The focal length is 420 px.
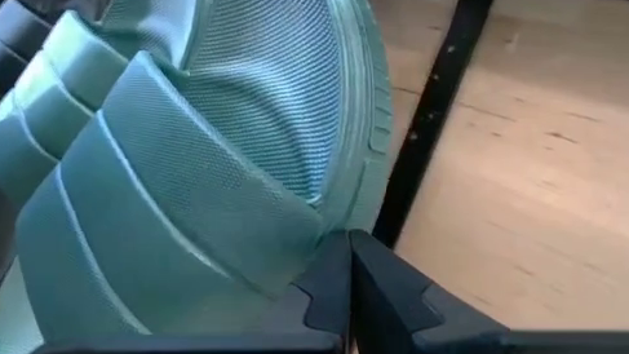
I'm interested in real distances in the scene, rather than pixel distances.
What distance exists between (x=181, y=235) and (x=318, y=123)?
2.02 inches

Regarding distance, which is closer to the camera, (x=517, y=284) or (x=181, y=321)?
(x=517, y=284)

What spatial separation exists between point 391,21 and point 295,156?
58mm

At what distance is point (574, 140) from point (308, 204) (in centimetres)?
6.6

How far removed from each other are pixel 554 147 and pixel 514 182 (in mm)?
12

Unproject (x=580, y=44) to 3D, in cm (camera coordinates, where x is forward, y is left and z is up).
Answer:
(10.1, -6.4, 3.2)

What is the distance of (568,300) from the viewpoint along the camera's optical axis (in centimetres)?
9.6

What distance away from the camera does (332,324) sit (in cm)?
6.2

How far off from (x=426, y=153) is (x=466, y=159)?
0.011 metres

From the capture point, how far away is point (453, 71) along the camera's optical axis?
12.0 cm

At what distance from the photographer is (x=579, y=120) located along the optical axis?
9.9 cm

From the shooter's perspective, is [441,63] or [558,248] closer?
[558,248]

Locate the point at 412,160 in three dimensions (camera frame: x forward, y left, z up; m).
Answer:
(0.125, -0.029, 0.005)

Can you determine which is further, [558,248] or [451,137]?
[451,137]

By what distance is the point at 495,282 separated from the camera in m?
0.107

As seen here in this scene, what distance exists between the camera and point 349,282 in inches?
3.10

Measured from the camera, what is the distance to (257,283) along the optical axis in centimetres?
11.8

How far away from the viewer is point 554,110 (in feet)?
0.337

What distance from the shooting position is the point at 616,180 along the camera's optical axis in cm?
9.3

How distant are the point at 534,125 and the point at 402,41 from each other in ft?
0.160

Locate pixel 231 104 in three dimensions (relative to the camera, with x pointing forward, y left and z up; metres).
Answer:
(0.130, 0.026, 0.023)
